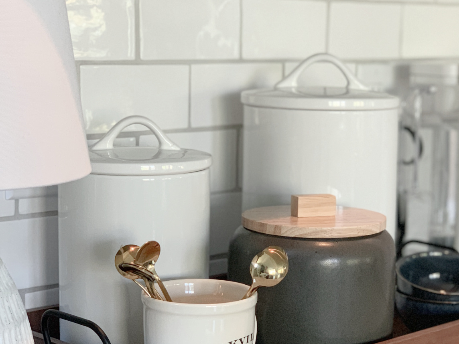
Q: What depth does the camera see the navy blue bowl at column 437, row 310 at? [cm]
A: I'd estimate 133 cm.
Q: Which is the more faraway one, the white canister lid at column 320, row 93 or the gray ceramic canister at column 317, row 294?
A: The white canister lid, I'd say.
